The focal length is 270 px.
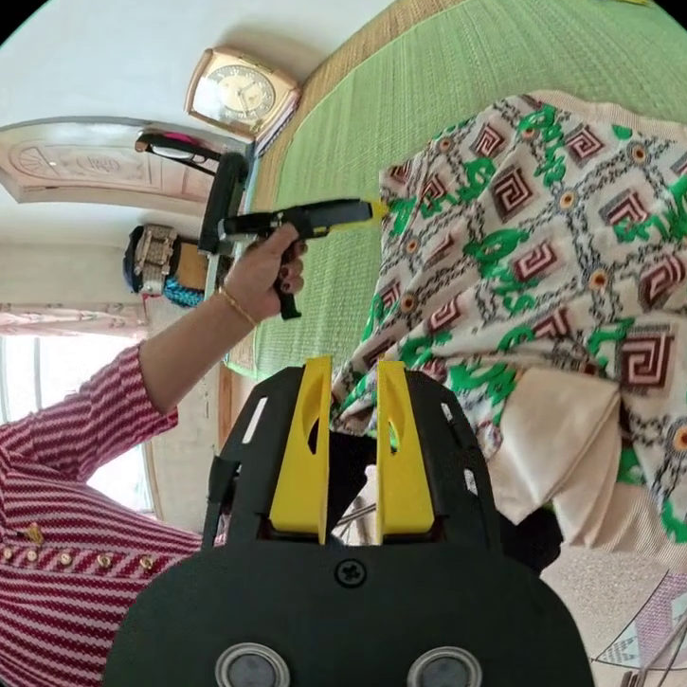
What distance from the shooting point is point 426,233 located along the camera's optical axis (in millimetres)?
227

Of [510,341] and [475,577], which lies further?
[510,341]

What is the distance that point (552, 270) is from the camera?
139 millimetres

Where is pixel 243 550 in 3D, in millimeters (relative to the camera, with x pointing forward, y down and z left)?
(44, 43, 22)

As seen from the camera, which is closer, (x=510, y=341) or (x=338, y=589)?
(x=338, y=589)

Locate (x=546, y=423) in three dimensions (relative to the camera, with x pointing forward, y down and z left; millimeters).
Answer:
(125, 44, -120)

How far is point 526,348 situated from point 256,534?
6.89 inches

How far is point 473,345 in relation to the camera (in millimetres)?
176

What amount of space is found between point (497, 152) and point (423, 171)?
80 millimetres

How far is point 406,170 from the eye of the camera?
0.260 meters

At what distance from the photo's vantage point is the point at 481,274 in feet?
0.604

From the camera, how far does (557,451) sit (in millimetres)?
114

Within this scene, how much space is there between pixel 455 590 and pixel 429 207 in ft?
0.887

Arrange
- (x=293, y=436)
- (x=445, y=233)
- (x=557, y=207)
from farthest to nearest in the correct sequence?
1. (x=445, y=233)
2. (x=557, y=207)
3. (x=293, y=436)

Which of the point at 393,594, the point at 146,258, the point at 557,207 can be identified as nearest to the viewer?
the point at 393,594

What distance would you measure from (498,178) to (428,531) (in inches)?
9.27

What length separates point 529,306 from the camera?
14.8 centimetres

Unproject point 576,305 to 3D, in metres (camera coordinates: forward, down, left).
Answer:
(0.121, -0.026, -0.137)

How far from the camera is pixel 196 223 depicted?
1.808 meters

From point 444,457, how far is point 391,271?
0.698ft

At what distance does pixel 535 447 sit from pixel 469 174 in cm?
22.4

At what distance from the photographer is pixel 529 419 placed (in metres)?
0.135

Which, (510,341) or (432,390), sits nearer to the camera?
(432,390)
